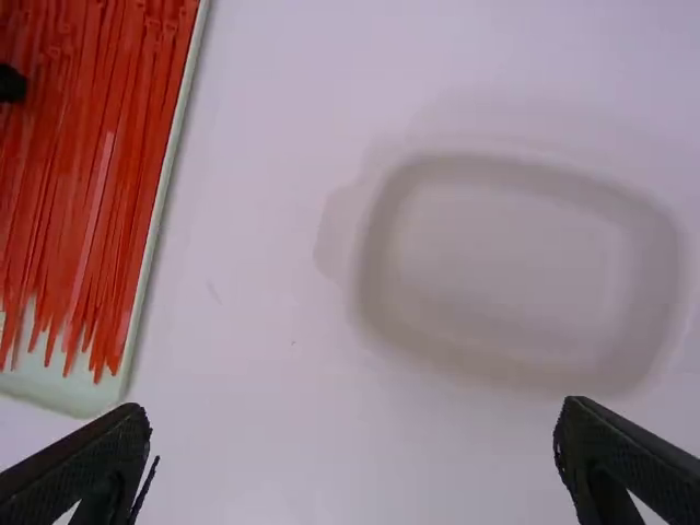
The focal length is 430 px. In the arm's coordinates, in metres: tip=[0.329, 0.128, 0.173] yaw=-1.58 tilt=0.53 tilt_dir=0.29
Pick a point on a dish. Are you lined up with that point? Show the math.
Dish: pixel (514, 275)
Spot straight below the gripper: (404, 331)
Error right in the picture ≈ 0.074 m
Error up in the picture ≈ 0.039 m
Picture right, in the arm's axes = (cos(yaw), sin(yaw)) = (cos(-1.58), sin(-1.58)) = (-0.009, -1.000)
Picture up, in the arm's axes = (-sin(yaw), cos(yaw)) = (1.000, -0.009)
Move = error right × picture right + error up × picture up = 0.074 × (-0.009, -1.000) + 0.039 × (1.000, -0.009) = (0.038, -0.074) m
New position = tip + move = (0.329, 0.128) + (0.038, -0.074) = (0.367, 0.054) m
Length of the move = √(0.038² + (-0.074)²) = 0.083 m
Lined up (within 0.02 m)? 0.083 ≥ 0.02, so no
